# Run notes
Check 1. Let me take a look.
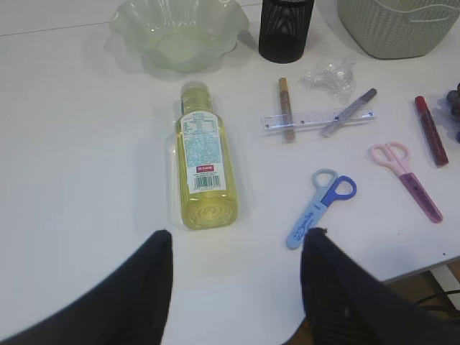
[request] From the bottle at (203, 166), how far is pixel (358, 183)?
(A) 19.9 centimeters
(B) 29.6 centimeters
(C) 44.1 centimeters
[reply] (A) 19.9 centimeters
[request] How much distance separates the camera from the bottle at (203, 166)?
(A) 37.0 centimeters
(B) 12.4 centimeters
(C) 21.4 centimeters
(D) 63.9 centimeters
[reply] (A) 37.0 centimeters
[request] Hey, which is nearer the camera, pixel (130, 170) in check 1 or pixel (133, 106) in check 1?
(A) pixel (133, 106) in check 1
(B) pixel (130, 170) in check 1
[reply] (B) pixel (130, 170) in check 1
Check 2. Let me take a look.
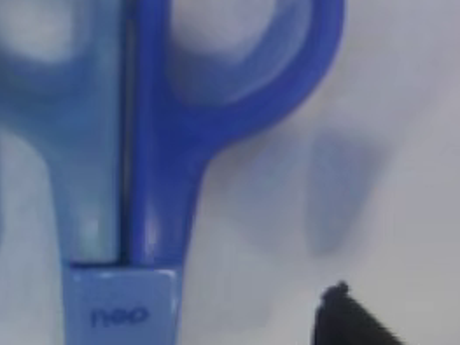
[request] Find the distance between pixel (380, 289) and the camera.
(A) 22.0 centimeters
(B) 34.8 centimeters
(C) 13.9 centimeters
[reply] (C) 13.9 centimeters
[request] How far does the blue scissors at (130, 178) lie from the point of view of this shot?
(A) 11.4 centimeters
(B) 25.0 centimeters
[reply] (A) 11.4 centimeters
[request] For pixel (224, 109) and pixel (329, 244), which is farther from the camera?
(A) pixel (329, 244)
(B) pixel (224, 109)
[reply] (A) pixel (329, 244)
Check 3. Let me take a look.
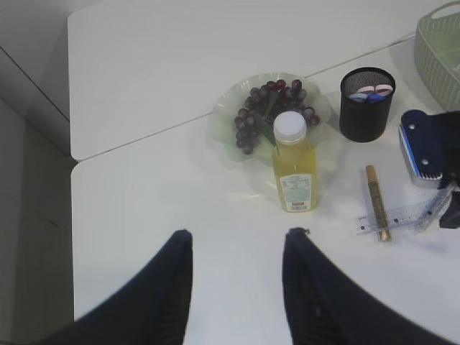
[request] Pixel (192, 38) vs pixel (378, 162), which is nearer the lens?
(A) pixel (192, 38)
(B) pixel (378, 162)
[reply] (B) pixel (378, 162)
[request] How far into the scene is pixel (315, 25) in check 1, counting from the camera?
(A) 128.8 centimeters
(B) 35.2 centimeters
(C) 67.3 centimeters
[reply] (C) 67.3 centimeters
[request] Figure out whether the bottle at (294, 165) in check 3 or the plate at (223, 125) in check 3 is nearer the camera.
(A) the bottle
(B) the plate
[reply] (A) the bottle
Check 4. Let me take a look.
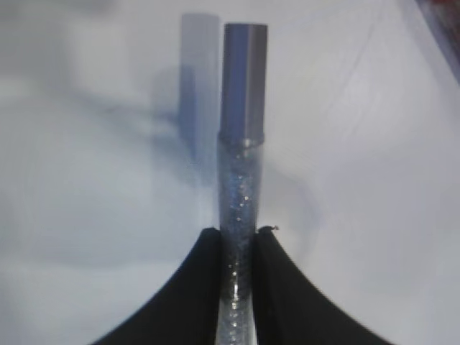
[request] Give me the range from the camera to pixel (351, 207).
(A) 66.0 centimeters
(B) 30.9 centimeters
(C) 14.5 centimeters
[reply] (C) 14.5 centimeters
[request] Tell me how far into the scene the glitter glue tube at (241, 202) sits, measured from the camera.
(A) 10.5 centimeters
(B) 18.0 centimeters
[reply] (A) 10.5 centimeters
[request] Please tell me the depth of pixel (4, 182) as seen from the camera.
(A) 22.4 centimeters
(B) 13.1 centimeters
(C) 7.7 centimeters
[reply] (B) 13.1 centimeters
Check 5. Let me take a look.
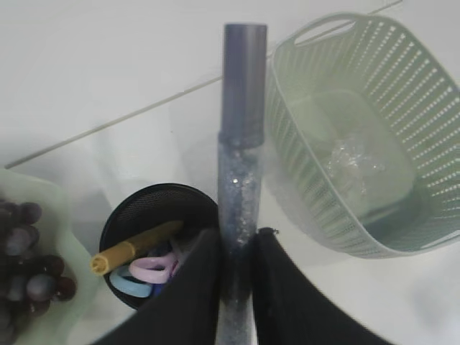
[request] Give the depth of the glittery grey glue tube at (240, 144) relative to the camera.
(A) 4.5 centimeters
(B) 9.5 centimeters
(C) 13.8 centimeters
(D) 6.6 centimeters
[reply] (B) 9.5 centimeters
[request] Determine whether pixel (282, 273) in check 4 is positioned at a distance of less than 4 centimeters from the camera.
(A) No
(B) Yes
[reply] (A) No
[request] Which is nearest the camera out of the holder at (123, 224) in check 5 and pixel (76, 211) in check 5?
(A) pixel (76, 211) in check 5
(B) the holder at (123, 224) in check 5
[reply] (B) the holder at (123, 224) in check 5
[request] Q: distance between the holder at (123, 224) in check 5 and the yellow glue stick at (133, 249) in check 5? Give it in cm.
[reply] 2.1 centimeters
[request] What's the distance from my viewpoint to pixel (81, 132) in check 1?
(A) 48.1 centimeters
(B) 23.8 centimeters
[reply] (A) 48.1 centimeters
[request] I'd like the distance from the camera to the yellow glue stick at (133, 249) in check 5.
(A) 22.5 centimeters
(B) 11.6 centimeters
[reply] (A) 22.5 centimeters
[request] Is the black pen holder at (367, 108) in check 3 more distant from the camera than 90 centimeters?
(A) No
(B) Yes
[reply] (A) No
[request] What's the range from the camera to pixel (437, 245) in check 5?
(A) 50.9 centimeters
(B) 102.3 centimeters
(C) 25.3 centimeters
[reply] (C) 25.3 centimeters
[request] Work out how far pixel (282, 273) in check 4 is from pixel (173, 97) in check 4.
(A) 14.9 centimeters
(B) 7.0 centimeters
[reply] (B) 7.0 centimeters
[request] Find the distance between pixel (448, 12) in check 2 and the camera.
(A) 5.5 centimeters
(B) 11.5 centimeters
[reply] (B) 11.5 centimeters
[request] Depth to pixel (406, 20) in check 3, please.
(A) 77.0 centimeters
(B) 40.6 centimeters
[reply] (A) 77.0 centimeters
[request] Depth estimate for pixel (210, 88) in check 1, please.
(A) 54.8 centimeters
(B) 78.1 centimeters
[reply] (A) 54.8 centimeters
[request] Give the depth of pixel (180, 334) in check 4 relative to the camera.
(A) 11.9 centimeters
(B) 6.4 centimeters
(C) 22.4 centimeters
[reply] (B) 6.4 centimeters
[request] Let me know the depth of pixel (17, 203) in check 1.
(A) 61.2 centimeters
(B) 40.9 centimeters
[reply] (B) 40.9 centimeters
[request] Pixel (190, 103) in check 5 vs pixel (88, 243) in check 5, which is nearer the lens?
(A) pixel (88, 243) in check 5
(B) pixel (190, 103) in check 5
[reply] (A) pixel (88, 243) in check 5
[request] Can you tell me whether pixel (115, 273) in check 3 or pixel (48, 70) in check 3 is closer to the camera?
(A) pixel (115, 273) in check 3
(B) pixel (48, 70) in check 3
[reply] (A) pixel (115, 273) in check 3
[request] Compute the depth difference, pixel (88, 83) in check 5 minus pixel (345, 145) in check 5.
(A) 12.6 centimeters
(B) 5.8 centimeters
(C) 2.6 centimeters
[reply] (B) 5.8 centimeters
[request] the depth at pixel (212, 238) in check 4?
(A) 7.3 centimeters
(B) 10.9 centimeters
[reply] (B) 10.9 centimeters
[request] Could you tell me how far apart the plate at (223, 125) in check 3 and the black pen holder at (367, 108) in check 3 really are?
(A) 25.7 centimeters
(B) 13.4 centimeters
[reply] (A) 25.7 centimeters
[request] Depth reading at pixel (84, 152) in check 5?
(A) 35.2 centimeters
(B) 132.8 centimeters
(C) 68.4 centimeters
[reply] (A) 35.2 centimeters
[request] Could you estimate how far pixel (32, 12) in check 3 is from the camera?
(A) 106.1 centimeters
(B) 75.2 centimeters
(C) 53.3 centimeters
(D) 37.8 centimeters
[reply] (A) 106.1 centimeters
